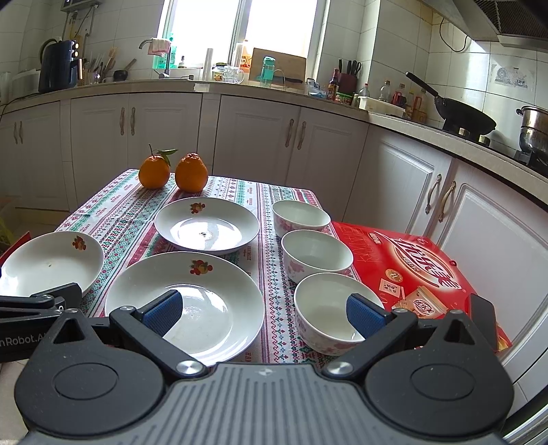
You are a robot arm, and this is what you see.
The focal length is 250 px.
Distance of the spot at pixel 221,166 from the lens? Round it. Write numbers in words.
One hundred twenty-four centimetres.
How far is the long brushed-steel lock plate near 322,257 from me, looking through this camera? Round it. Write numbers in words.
Not found.
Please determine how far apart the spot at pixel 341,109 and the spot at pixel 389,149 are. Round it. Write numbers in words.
Thirty-one centimetres.
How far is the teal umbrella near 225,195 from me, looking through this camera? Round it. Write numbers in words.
Not found.
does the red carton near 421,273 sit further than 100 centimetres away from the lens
No.
